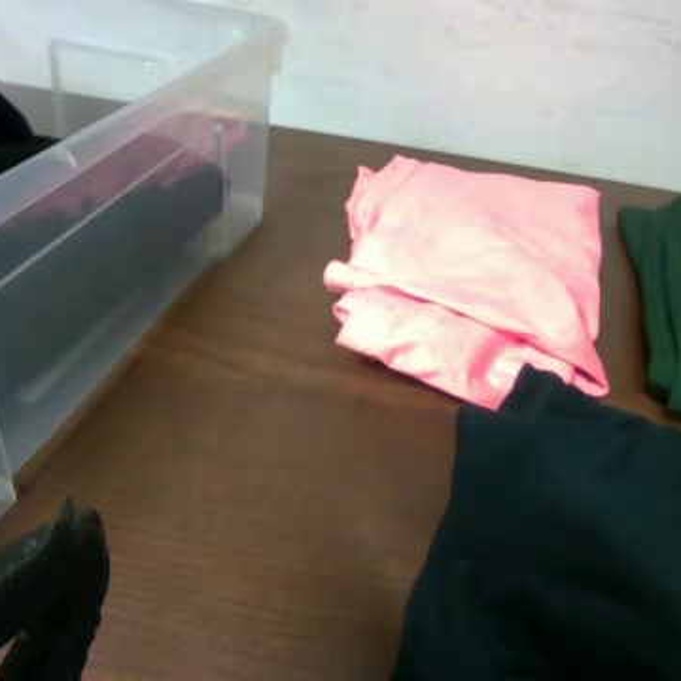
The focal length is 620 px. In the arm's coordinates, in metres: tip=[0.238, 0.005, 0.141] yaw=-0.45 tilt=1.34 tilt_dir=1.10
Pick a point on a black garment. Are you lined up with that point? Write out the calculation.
Black garment: at (558, 594)
Spot straight below the gripper: below the image
Offset right in the image ≈ 0.063 m
Offset up in the image ≈ 0.065 m
Image right, in the arm's axes = (cos(yaw), sin(yaw)) = (cos(-0.45), sin(-0.45)) = (0.900, -0.435)
Image up, in the arm's axes = (-sin(yaw), cos(yaw)) = (0.435, 0.900)
Move = offset right · image right + offset up · image up = 0.063 · (0.900, -0.435) + 0.065 · (0.435, 0.900) = (0.085, 0.031) m
Goal = tip + move = (0.238, 0.005) + (0.085, 0.031) = (0.323, 0.036) m
Length of the move = √(0.085² + 0.031²) = 0.090 m
Lined up (within 0.02 m)? 0.090 ≥ 0.02, so no
